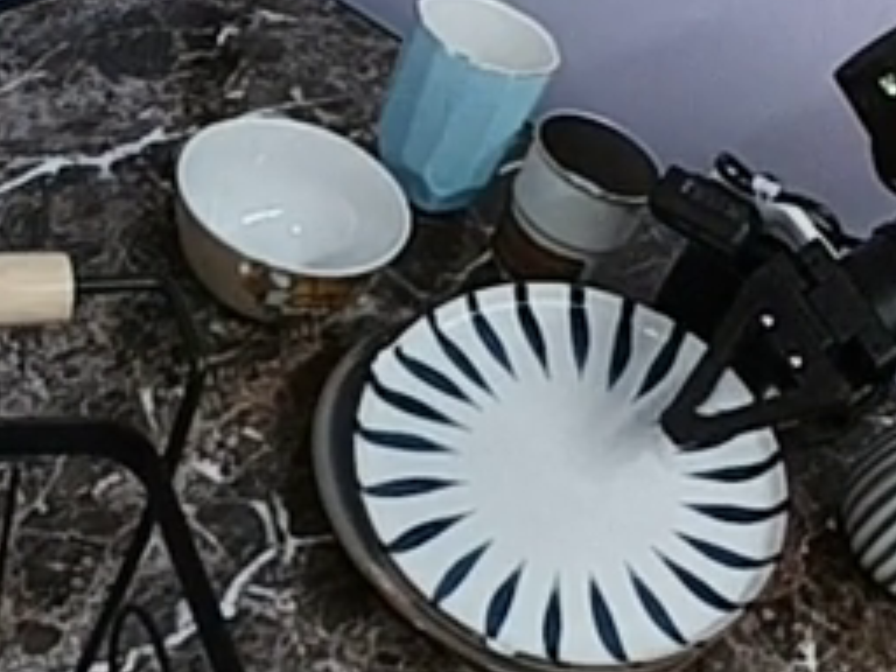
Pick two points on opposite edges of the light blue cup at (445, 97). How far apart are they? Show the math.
Real span ≈ 7.4 cm
Edge pixels: (397, 73), (519, 134)
Span in the image = √((519 − 397)² + (134 − 73)²) = 136 px
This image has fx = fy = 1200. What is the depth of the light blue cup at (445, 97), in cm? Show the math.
Distance = focal length × real span ÷ span in the image = 1200 × 7.4 ÷ 136 = 65.3 cm
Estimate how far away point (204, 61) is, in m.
0.745
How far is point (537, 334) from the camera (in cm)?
57.3
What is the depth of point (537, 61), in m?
0.658
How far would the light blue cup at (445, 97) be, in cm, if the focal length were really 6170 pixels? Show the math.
Distance = focal length × real span ÷ span in the image = 6170 × 7.4 ÷ 136 = 335.7 cm
